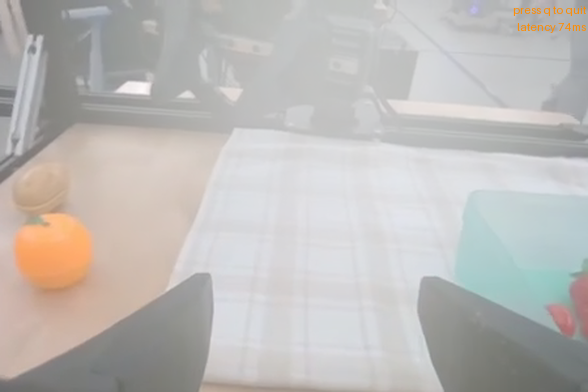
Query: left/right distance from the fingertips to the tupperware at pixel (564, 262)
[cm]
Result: Right 23.3 cm.
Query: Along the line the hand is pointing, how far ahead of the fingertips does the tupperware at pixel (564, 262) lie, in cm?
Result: 22.6 cm.
